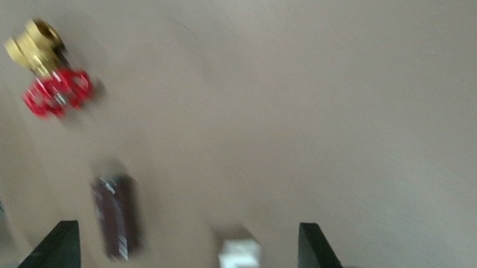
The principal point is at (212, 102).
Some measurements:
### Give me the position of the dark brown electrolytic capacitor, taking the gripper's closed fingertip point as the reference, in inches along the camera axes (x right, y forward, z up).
(-2.7, 5.5, -0.4)

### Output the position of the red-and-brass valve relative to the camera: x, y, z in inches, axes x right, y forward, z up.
(-4.4, 10.7, 0.4)

